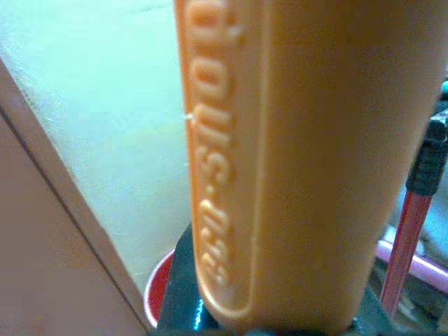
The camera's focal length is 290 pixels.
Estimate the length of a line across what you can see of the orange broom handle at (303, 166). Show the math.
Real span ≈ 4.8 cm
Opposite edges: (189, 166), (409, 166)
Span in the image = 409 - 189 = 220 px
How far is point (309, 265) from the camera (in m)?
0.061
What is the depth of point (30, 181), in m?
0.461
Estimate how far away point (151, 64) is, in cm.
51.5
